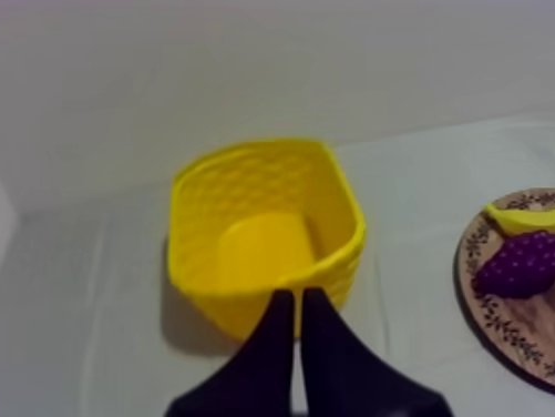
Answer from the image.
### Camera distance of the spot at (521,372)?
35.9 centimeters

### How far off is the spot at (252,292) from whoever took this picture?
35.9 centimeters

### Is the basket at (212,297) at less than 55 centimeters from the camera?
yes

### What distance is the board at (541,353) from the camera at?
35.8 centimeters

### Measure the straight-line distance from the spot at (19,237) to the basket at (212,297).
48.7 centimeters

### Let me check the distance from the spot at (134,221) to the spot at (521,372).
56.5 centimeters

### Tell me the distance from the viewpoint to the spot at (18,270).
58.9 centimeters

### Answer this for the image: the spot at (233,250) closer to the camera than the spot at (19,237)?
yes

